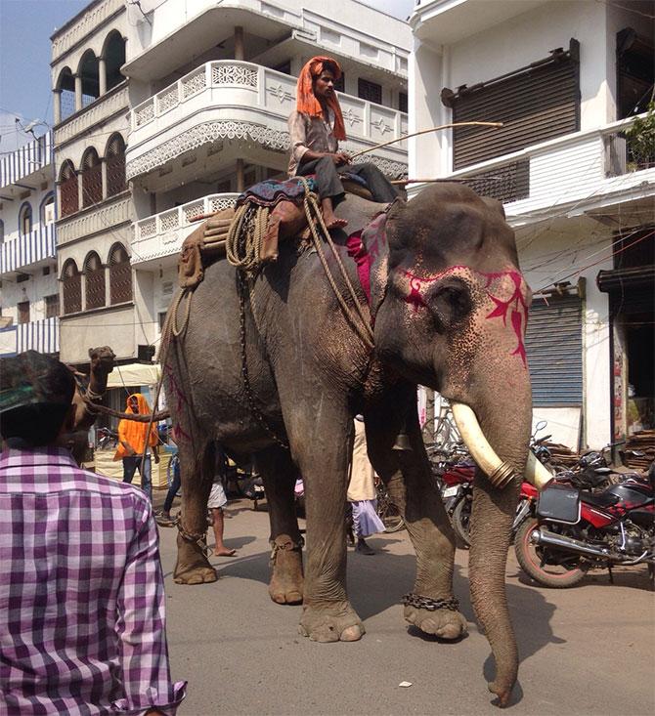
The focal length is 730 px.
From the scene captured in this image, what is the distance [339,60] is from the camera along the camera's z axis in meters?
19.1

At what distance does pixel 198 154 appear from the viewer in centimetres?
1847

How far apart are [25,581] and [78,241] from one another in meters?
23.2

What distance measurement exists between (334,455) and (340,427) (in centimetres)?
16

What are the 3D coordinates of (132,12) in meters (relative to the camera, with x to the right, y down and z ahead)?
(-5.29, -9.39, 19.94)

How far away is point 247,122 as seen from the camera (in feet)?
54.6

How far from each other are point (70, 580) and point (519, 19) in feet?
41.6

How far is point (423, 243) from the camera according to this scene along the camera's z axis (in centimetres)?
356

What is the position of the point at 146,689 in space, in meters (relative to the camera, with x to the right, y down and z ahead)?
(-0.43, 0.79, 1.75)

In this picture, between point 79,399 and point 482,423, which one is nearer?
point 79,399

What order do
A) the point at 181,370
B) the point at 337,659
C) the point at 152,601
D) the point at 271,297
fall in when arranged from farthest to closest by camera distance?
the point at 181,370 → the point at 271,297 → the point at 337,659 → the point at 152,601

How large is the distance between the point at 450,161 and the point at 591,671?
36.2 feet

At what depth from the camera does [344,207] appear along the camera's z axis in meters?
4.41

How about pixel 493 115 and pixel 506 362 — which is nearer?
pixel 506 362

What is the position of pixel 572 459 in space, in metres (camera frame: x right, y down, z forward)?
(2.95, 1.23, 8.85)

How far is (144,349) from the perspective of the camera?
12305mm

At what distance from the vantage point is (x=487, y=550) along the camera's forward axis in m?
3.16

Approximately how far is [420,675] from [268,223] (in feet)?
8.59

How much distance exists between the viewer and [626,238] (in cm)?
1042

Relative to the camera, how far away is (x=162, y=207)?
2091 cm

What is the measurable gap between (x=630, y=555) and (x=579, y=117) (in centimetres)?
774

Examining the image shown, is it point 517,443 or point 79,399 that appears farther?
point 517,443

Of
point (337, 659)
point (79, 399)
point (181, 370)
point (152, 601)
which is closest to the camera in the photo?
point (152, 601)
